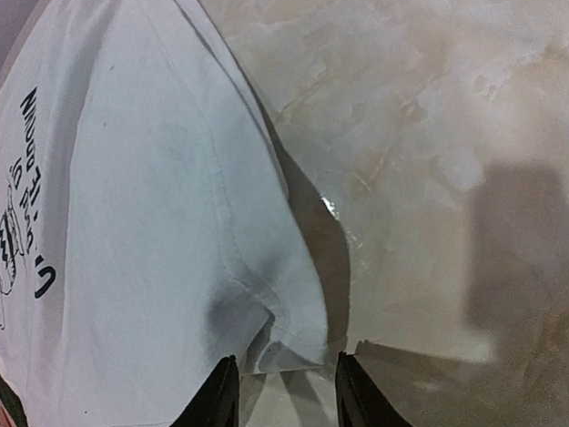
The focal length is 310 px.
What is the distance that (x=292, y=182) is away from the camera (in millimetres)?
113

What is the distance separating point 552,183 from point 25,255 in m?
0.358

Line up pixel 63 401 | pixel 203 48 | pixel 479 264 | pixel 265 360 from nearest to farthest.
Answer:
pixel 479 264, pixel 265 360, pixel 203 48, pixel 63 401

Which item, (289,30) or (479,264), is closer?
(479,264)

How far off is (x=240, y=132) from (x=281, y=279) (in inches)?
2.40

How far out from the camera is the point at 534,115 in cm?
7.9

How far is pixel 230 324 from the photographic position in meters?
0.113

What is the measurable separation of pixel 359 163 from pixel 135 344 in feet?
0.474

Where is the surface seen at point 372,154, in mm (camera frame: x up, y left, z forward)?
(20, -30, 102)

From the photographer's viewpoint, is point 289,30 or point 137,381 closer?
point 289,30

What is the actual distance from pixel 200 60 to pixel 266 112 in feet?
0.162

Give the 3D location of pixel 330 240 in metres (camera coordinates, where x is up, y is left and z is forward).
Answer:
(-0.009, -0.016, 0.107)

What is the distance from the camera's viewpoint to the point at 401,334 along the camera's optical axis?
95mm

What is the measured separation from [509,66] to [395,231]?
74 millimetres

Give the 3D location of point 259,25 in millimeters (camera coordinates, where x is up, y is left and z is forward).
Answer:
(84, 11, 122)

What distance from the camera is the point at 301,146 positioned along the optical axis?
0.112 metres

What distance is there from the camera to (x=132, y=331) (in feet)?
0.480

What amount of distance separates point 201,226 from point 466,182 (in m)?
0.103

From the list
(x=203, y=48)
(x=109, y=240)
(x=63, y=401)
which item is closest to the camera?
(x=203, y=48)

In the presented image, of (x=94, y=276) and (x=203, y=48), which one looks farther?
(x=94, y=276)

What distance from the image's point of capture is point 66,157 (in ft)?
0.597

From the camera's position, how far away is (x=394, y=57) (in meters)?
0.099

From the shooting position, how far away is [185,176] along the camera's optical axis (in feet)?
0.437
